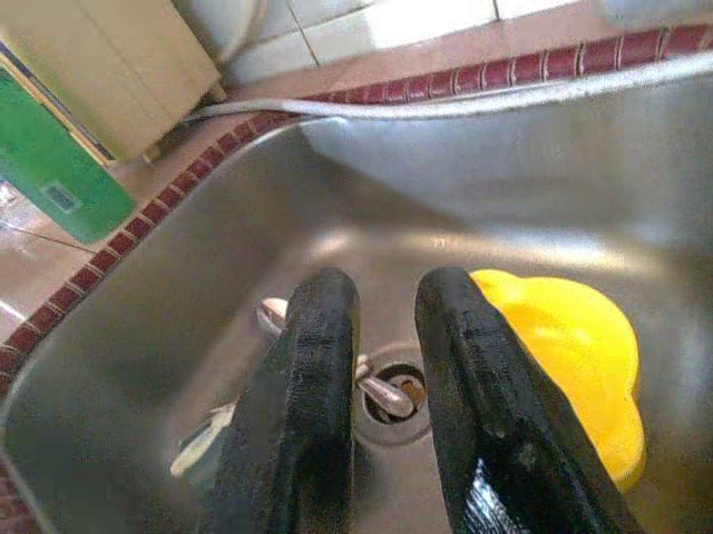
delta depth the point at (x=398, y=258) vs the point at (x=694, y=23)?
Options: 350 mm | 74 mm | 209 mm | 125 mm
209 mm
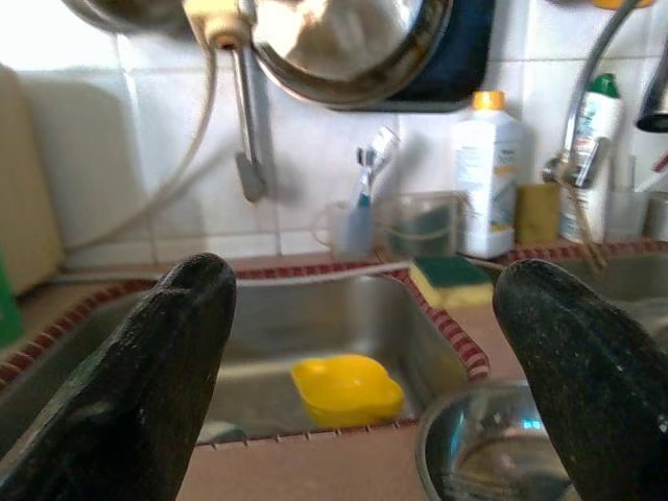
delta depth the point at (x=420, y=259) vs the point at (x=150, y=413)?
Options: 285 mm | 455 mm
455 mm
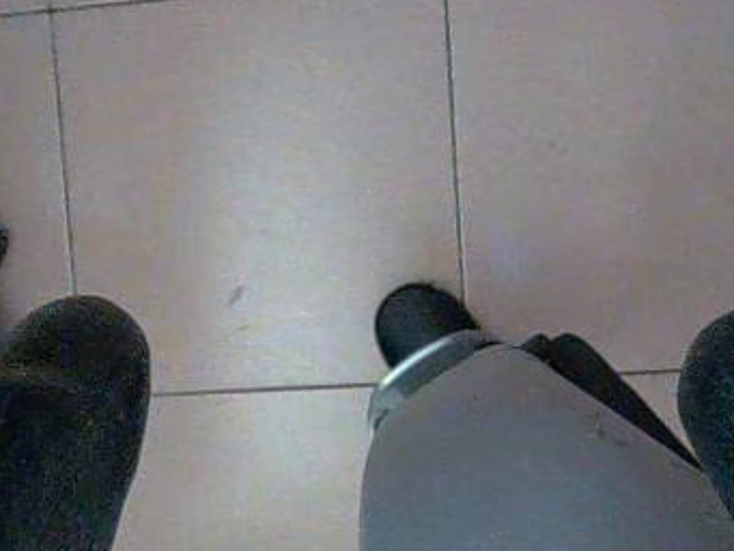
delta depth the point at (x=67, y=203) vs the point at (x=534, y=375)?
Options: 619 mm | 425 mm | 291 mm
425 mm
